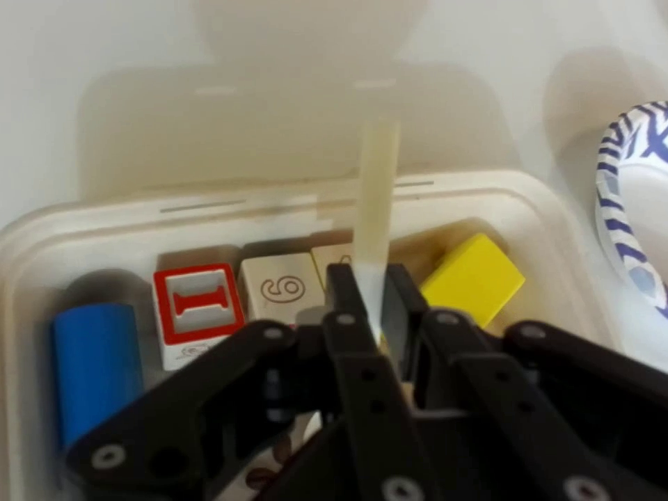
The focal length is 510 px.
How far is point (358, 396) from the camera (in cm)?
9.2
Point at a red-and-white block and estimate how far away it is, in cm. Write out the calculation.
Position in the image: (200, 317)
Edge pixels: (156, 321), (241, 310)
Size in the image = sqrt((241 - 156)^2 + (321 - 310)^2) = 86 px
Actual size ≈ 3.7 cm
Depth = focal length * actual size / size in the image = 510 * 3.7 / 86 = 21.9 cm
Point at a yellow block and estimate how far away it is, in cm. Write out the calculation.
Position in the image: (476, 280)
Edge pixels: (444, 258), (501, 308)
Size in the image = sqrt((501 - 444)^2 + (308 - 258)^2) = 76 px
Actual size ≈ 3.5 cm
Depth = focal length * actual size / size in the image = 510 * 3.5 / 76 = 23.5 cm
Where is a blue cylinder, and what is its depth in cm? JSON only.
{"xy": [92, 329], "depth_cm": 19.1}
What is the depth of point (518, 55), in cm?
33.6
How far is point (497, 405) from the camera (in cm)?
9.0
